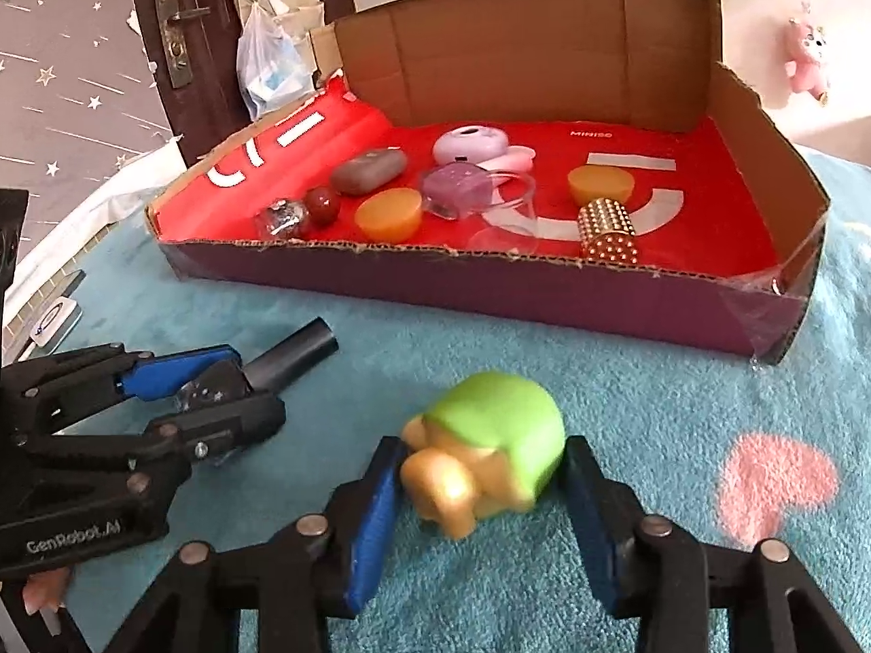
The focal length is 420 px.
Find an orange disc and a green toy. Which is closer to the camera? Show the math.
Orange disc: at (387, 217), depth ≈ 20.6 cm
Green toy: at (489, 441), depth ≈ 9.8 cm
Compare the depths: 9.8 < 20.6
Closer: green toy
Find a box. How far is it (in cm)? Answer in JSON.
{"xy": [535, 49], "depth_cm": 28.9}
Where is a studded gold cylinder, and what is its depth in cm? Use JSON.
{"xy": [607, 232], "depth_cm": 16.1}
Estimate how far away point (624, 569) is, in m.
0.068
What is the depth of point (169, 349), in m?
0.191
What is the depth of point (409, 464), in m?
0.101
